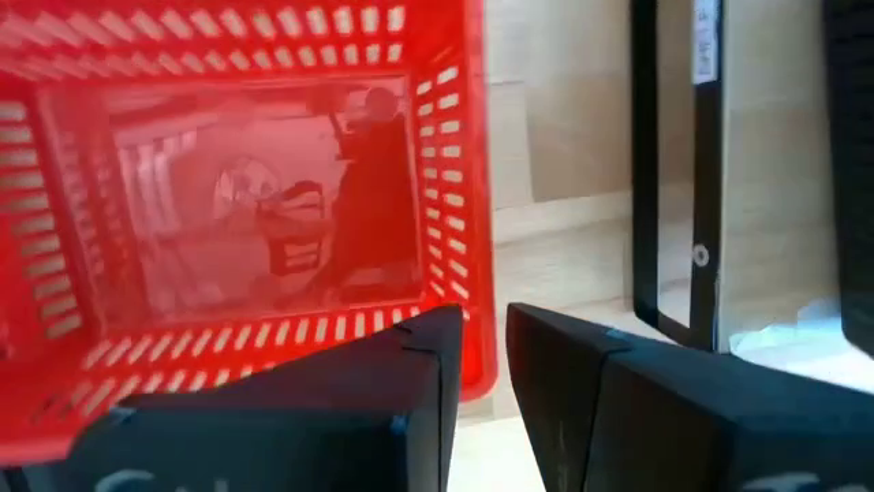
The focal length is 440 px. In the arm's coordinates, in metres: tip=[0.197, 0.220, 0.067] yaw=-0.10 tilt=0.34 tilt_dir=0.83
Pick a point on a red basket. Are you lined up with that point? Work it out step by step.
Red basket: pixel (243, 178)
Spot straight below the gripper: (431, 285)
Error right in the image ≈ -0.072 m
Error up in the image ≈ 0.043 m
Image right, in the arm's axes = (cos(yaw), sin(yaw)) = (cos(-0.10), sin(-0.10)) = (0.995, -0.100)
Image up, in the arm's axes = (-sin(yaw), cos(yaw)) = (0.100, 0.995)
Move = error right × image right + error up × image up = -0.072 × (0.995, -0.100) + 0.043 × (0.100, 0.995) = (-0.067, 0.050) m
Target = tip + move = (0.197, 0.220) + (-0.067, 0.050) = (0.130, 0.270) m
Distance to move = √((-0.067)² + 0.050²) = 0.084 m
Lined up (within 0.02 m)? 0.084 ≥ 0.02, so no
